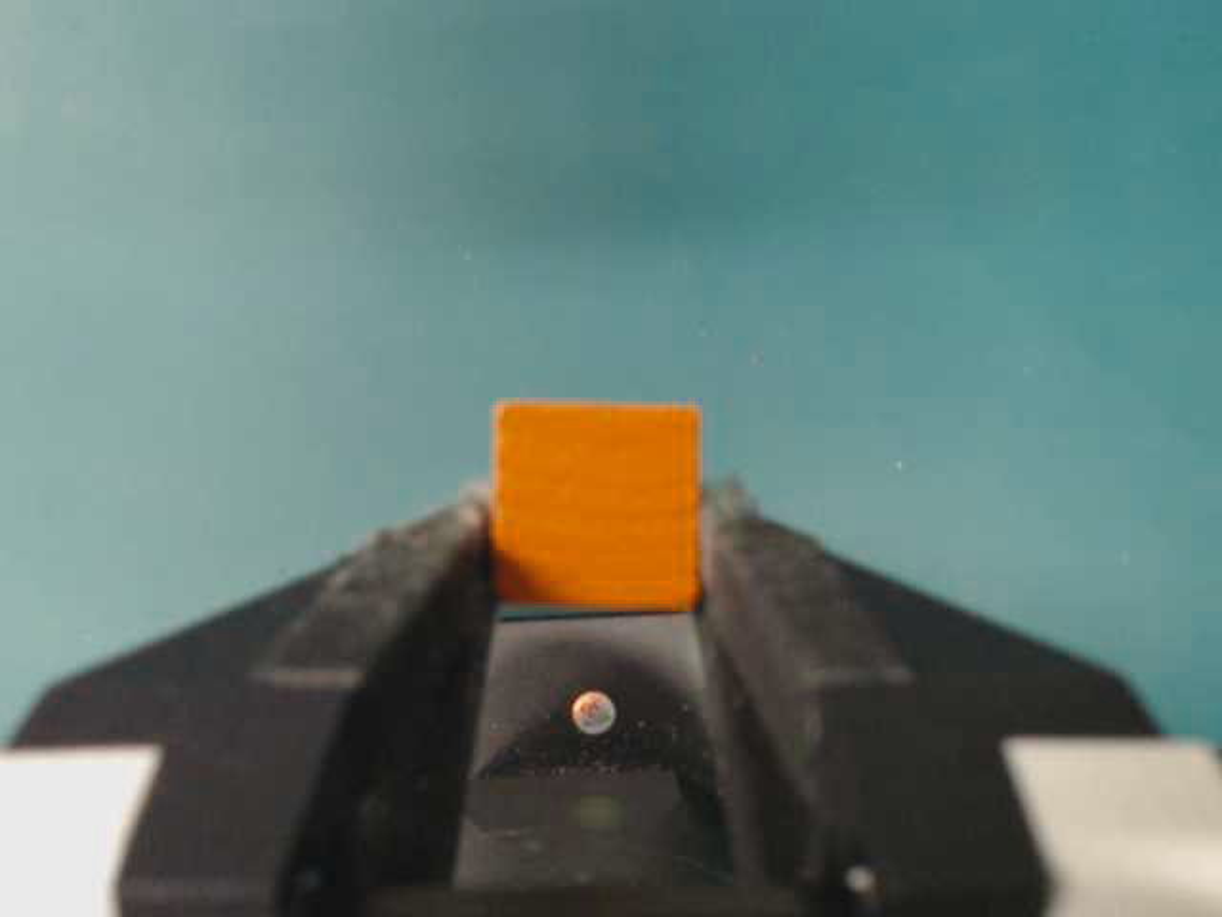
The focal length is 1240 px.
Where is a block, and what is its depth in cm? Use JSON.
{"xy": [596, 505], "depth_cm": 14.9}
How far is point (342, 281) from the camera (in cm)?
31.6
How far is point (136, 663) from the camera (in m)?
0.094
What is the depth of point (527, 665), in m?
0.296
